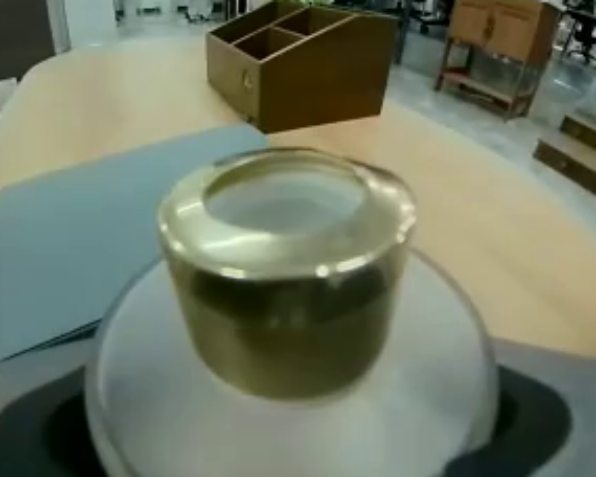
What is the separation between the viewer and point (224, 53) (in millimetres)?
303

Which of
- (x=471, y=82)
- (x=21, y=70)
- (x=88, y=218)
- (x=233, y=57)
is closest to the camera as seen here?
(x=88, y=218)

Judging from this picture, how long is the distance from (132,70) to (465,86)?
7.015ft

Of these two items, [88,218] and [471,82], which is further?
[471,82]

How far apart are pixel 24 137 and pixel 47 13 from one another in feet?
4.906

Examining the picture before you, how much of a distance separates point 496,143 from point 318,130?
59.35 inches

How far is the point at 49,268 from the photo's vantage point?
13.3cm

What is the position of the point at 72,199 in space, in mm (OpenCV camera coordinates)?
(-141, -19, 171)

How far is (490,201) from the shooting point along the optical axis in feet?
0.789

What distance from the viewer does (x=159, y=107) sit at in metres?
0.315

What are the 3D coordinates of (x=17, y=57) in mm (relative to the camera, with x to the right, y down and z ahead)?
(-1383, -817, 1040)

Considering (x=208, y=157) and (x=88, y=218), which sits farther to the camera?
(x=208, y=157)

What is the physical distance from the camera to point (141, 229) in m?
0.162

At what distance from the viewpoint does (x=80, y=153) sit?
0.767 ft

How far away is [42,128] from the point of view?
0.262 m

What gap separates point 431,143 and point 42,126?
42.1 centimetres

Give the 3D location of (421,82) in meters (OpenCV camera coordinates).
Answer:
(0.907, -1.080, 2.005)

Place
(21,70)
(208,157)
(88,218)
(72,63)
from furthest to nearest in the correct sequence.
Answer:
(21,70), (72,63), (208,157), (88,218)

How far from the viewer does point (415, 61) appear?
2281 millimetres

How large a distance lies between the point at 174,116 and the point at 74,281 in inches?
8.99

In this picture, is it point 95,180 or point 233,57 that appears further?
point 233,57

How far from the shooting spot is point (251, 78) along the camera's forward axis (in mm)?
260

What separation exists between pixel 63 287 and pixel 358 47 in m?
0.306
